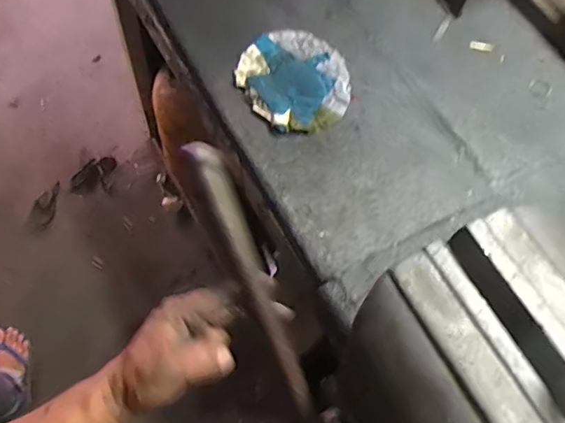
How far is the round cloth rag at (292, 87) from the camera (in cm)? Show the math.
Endpoints: (234, 83), (350, 83)
True size ≈ 18.5 cm
Size in pixels = 350 − 234 = 116 px
Focal length ≈ 520 px
Depth = focal length × true size / size in pixels = 520 × 18.5 / 116 = 82.9 cm
